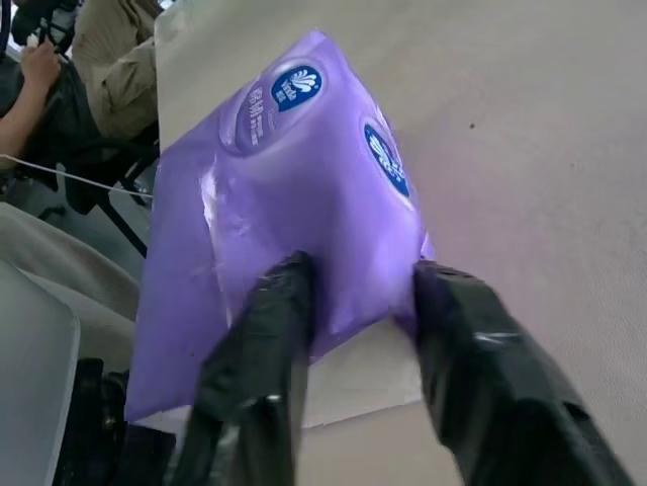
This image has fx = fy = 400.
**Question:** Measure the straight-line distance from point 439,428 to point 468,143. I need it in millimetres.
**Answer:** 126 millimeters or so.

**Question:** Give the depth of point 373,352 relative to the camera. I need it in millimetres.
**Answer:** Its depth is about 97 millimeters.

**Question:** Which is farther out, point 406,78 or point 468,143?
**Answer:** Point 406,78 is farther.

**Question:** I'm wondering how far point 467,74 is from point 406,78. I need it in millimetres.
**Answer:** roughly 33 millimeters

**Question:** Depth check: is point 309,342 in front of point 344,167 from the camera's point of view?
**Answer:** yes

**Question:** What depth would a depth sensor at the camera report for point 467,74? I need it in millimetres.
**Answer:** 186 millimeters or so.

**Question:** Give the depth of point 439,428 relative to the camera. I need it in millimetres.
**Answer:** About 75 millimeters from the camera.

